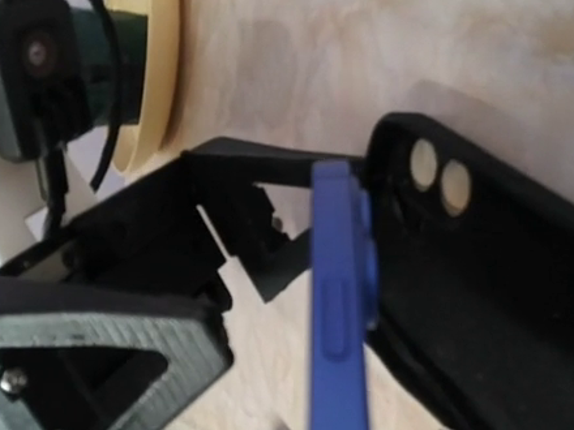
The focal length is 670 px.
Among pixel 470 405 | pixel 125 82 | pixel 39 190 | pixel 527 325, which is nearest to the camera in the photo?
pixel 527 325

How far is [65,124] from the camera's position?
0.698ft

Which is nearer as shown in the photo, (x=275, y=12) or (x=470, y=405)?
(x=470, y=405)

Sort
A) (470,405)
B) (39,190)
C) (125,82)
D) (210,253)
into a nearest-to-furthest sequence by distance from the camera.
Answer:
(470,405) < (39,190) < (210,253) < (125,82)

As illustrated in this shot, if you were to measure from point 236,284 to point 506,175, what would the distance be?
0.220 meters

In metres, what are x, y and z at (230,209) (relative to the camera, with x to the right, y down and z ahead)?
(-0.022, -0.002, 0.256)

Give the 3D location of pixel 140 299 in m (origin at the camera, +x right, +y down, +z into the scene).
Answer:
(-0.034, 0.019, 0.152)

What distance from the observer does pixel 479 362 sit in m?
0.177

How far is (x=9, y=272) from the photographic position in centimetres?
21.0

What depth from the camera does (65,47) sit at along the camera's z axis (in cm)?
21.1

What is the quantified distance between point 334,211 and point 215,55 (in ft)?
0.949

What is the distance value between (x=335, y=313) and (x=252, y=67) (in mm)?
255

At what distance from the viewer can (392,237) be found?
0.710ft

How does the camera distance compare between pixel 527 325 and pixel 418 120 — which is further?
pixel 418 120

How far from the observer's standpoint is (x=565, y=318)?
0.483 ft

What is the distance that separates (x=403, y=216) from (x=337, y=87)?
6.7cm

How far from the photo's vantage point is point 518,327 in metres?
0.162

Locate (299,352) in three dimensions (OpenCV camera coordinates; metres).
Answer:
(0.005, 0.061, 0.291)

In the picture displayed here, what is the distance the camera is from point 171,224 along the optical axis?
250 mm

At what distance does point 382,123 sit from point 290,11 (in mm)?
107

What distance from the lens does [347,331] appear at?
91 millimetres

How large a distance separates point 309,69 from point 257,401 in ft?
0.572

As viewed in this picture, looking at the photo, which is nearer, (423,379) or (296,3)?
(423,379)
